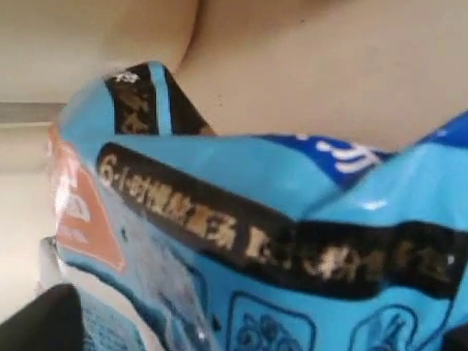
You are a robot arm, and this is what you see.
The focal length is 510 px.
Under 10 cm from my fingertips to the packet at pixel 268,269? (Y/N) Y
